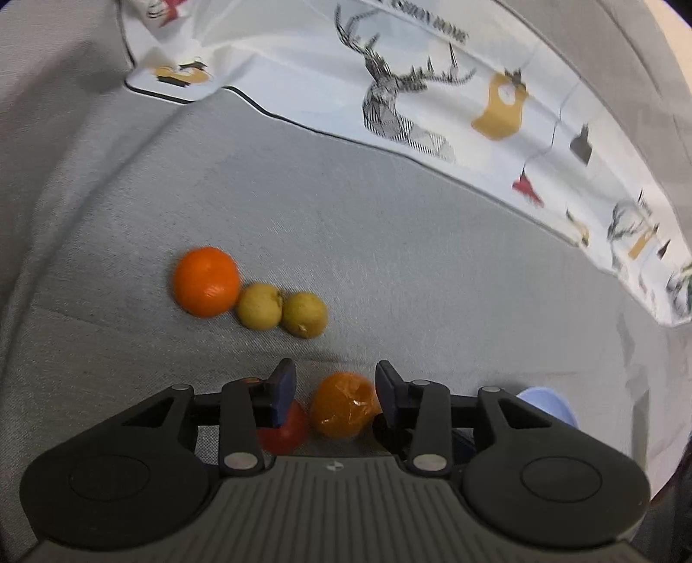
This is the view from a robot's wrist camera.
Q1. Is point (167, 168) farther from the camera than point (575, 392), or is it the other way around?
A1. point (575, 392)

Q2. What is the depth value of point (377, 126) (millimetres)? Just the number.
A2. 317

Q3. Distance from camera to point (124, 441): does it exceed 40 mm?
A3. yes

Q4. How far is point (421, 250) from me, looking through this camera (millimetres)? Just the number.
A4. 269

Q5. For the log: distance between point (377, 126) and point (421, 250) (millimetres)? Just the number.
A5. 153

Q6. Point (512, 95) and point (124, 441): distance (millimetres)? Just the number.
A6. 504

Q7. For point (512, 95) and point (501, 516), whose distance to the camera is larger?
A7. point (512, 95)

Q8. Estimate the real-world distance between point (501, 516) and point (167, 168). (in millimetres) Just the number.
A8. 244

